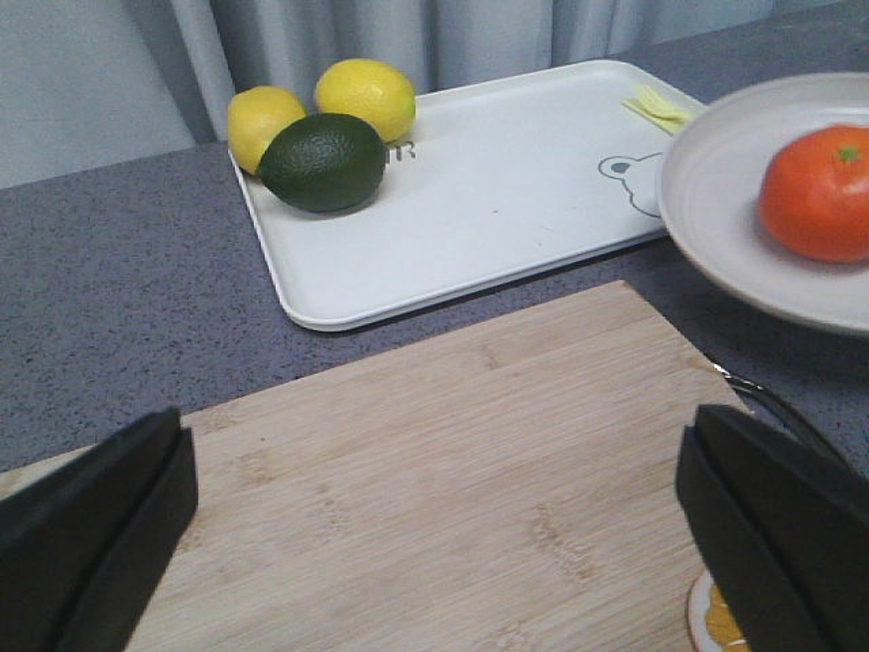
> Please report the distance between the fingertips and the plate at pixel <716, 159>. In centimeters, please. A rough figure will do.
34
